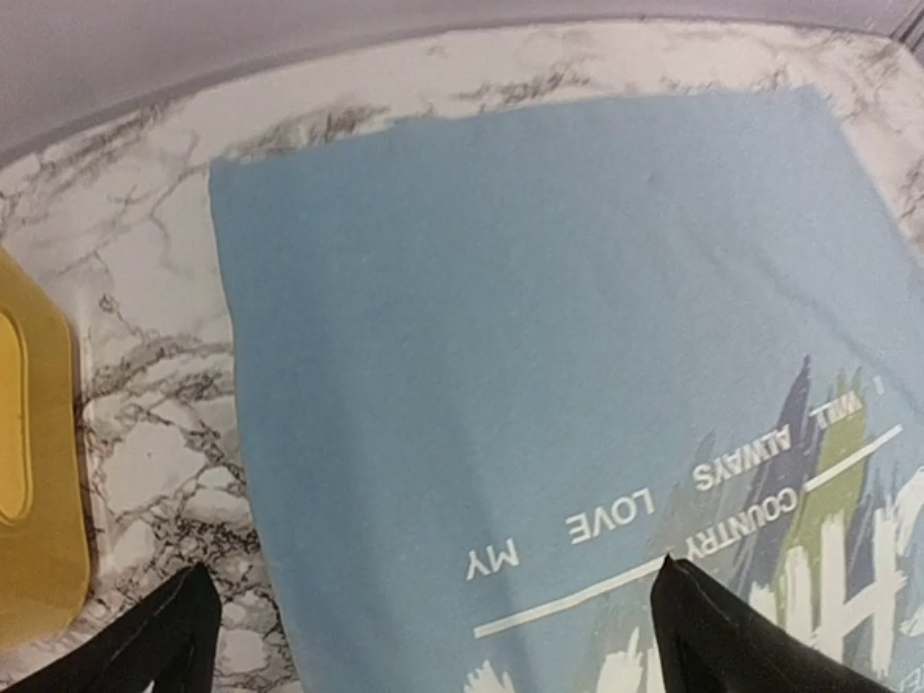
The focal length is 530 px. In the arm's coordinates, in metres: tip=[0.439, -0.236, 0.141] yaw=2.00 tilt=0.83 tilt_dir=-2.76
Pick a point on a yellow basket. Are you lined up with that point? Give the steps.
Yellow basket: at (3, 558)
Where the gripper would land if lowered vertically: (424, 567)
Offset right in the picture ≈ -0.150 m
Offset up in the picture ≈ -0.008 m
Picture right, in the arm's axes = (cos(yaw), sin(yaw)) = (cos(2.00), sin(2.00)) = (-0.416, 0.909)
Picture up, in the arm's axes = (-sin(yaw), cos(yaw)) = (-0.909, -0.416)
Move = offset right × picture right + offset up × picture up = -0.150 × (-0.416, 0.909) + (-0.008) × (-0.909, -0.416) = (0.070, -0.133) m
Goal = tip + move = (0.439, -0.236) + (0.070, -0.133) = (0.509, -0.369) m
Length of the move = √(0.070² + (-0.133)²) = 0.150 m
Lined up (within 0.02 m)? 0.150 ≥ 0.02, so no
